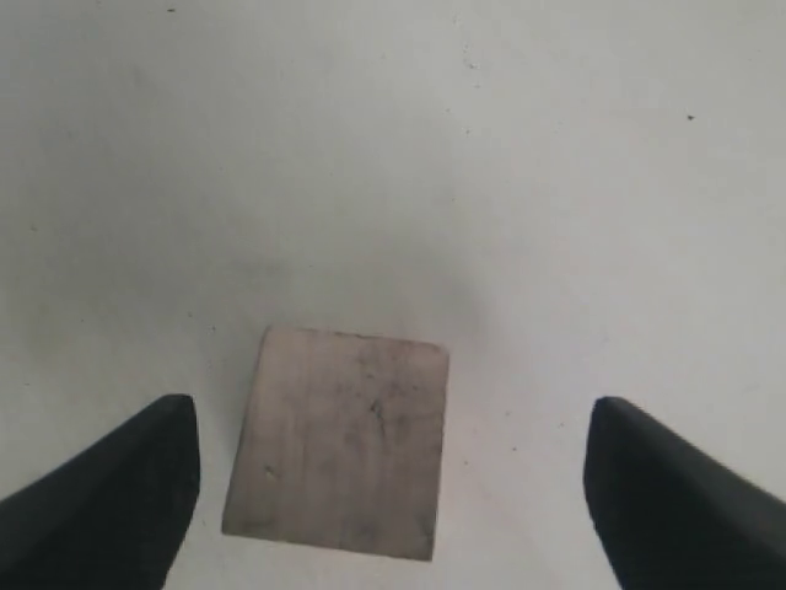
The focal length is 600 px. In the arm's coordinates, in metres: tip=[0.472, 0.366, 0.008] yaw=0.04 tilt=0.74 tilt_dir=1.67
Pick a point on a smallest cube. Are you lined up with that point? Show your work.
Smallest cube: at (340, 440)
Spot straight below the gripper: (388, 433)
Offset right in the image ≈ -0.009 m
Offset up in the image ≈ -0.002 m
Image right, in the arm's axes = (cos(yaw), sin(yaw)) = (cos(0.04), sin(0.04)) = (0.999, 0.040)
Image up, in the arm's axes = (-sin(yaw), cos(yaw)) = (-0.040, 0.999)
Move = offset right · image right + offset up · image up = -0.009 · (0.999, 0.040) + (-0.002) · (-0.040, 0.999) = (-0.009, -0.002) m
Goal = tip + move = (0.472, 0.366) + (-0.009, -0.002) = (0.463, 0.364) m
Length of the move = √((-0.009)² + (-0.002)²) = 0.009 m
Lined up (within 0.02 m)? 0.009 < 0.02, so yes
